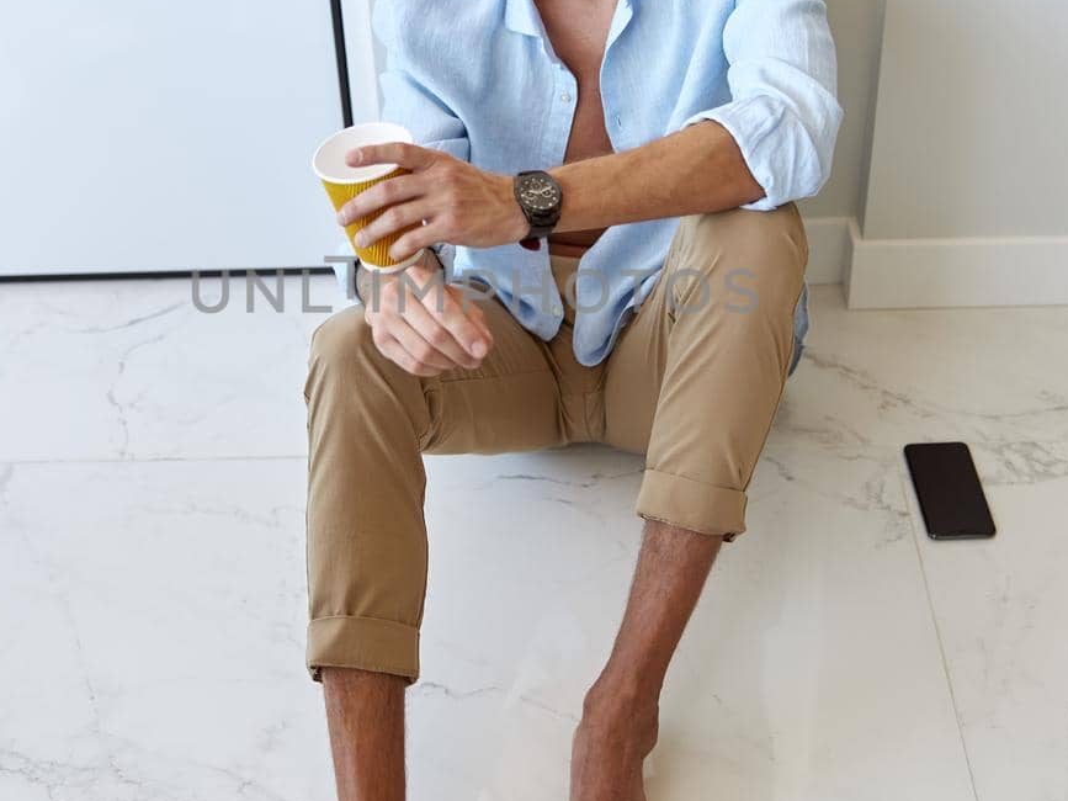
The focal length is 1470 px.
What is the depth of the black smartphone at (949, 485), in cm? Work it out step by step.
Opposite edges: (934, 442), (964, 541)
Actual size parallel to the image plane ≈ 12.3 cm
Size in pixels = sqrt((964 - 934)^2 + (541 - 442)^2) = 103 px
Distance from the camera = focal length * actual size / size in pixels = 1470 * 12.3 / 103 = 175.5 cm
